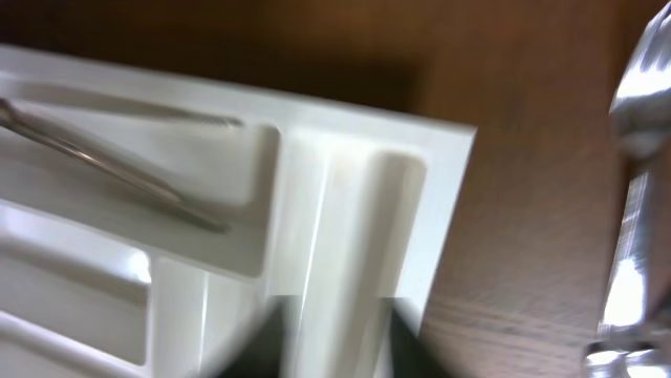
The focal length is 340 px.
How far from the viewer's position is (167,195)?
0.269 m

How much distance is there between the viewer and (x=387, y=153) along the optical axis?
0.220 m

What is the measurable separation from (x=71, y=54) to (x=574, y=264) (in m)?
0.391

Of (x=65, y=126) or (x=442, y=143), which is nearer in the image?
(x=442, y=143)

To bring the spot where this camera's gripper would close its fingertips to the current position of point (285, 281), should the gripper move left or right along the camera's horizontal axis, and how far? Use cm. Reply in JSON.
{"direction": "left", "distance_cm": 3.4}

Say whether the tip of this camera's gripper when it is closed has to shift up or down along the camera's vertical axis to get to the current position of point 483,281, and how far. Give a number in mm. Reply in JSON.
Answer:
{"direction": "down", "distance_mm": 27}

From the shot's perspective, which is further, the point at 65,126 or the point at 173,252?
the point at 65,126

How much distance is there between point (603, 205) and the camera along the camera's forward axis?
0.195m

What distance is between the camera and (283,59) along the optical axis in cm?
22.5

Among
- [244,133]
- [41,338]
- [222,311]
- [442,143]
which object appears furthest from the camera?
[41,338]

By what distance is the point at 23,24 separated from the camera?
0.899 ft

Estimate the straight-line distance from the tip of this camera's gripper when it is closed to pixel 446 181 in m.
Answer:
0.099

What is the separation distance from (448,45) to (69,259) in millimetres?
365

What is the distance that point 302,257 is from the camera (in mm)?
247

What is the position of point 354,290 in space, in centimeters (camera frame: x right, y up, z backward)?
(1.6, -7.4, -24.6)

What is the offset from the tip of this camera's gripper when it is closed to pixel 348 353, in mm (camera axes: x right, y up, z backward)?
(12, -91, -163)

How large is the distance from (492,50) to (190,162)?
218mm

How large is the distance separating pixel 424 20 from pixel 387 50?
0.026 m

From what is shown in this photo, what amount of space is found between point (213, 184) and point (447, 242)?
0.567ft

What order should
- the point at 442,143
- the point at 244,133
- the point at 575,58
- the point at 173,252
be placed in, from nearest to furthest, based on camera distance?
1. the point at 442,143
2. the point at 575,58
3. the point at 173,252
4. the point at 244,133

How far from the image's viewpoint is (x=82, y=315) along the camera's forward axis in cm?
29.4

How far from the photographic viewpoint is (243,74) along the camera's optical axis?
23.4 centimetres

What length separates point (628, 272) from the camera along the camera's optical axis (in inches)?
7.81

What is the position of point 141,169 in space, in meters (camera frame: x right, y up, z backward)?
(-0.153, 0.015, -0.271)

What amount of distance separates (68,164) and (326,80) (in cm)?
23.7

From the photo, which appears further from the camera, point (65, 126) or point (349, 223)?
point (65, 126)

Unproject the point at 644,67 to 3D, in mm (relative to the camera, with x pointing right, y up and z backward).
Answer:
(163, 63, -177)
